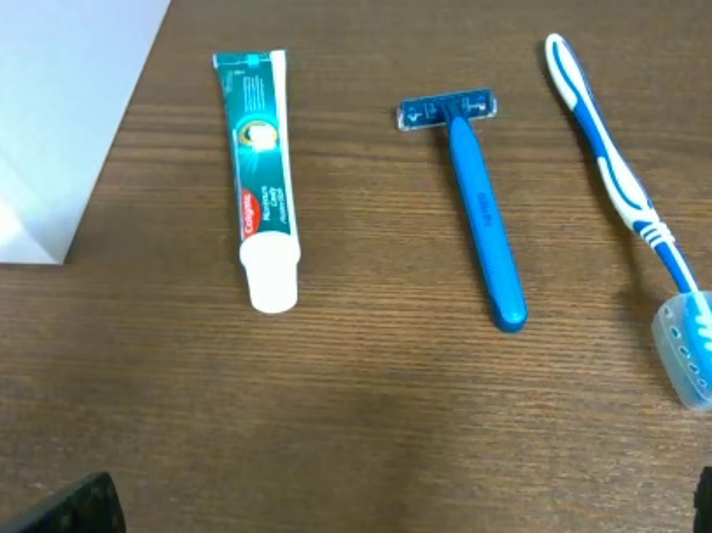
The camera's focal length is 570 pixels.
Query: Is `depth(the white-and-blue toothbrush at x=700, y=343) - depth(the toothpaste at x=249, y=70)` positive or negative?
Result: negative
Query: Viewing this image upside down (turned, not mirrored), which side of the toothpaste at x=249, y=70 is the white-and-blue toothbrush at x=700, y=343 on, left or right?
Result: left
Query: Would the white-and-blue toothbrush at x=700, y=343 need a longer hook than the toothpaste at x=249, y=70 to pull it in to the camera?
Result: no
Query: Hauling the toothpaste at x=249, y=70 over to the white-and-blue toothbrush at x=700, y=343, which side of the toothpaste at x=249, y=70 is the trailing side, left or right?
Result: left
